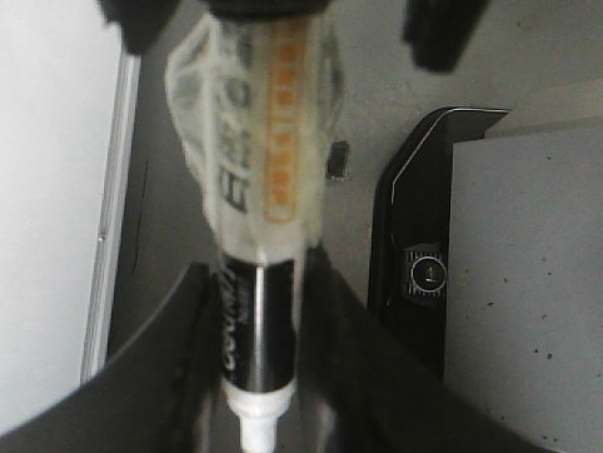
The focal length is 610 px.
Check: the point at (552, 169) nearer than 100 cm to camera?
Yep.
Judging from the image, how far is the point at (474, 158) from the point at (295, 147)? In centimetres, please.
76.4 cm.
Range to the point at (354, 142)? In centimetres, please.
108.3 cm.
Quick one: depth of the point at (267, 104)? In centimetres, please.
8.4 cm.
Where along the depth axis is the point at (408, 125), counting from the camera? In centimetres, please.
108.5 cm.
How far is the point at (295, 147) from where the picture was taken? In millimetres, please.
89 mm.
